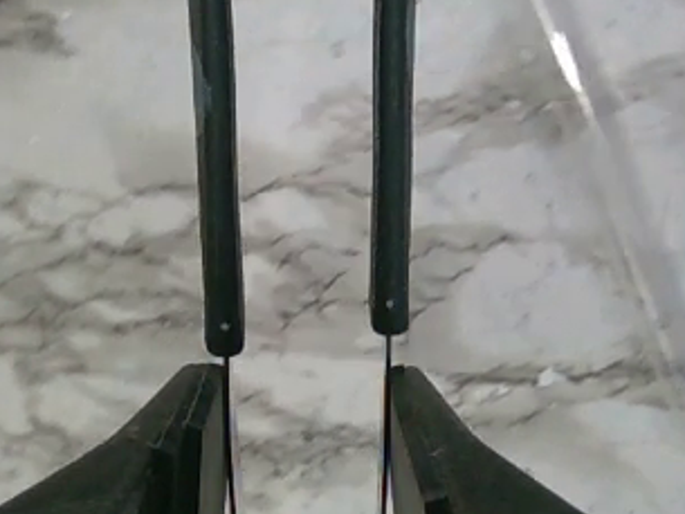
farthest of the surface at (448, 443) and the surface at (284, 391) ... The surface at (284, 391).
the surface at (1, 158) z distance from camera ... 27.4 cm.
the surface at (147, 257) z-depth ... 28.5 cm.
the surface at (609, 243) depth estimate ... 29.4 cm.
the surface at (436, 122) depth from viewpoint ... 28.1 cm.
sensor-to-surface at (162, 155) distance ... 27.8 cm.
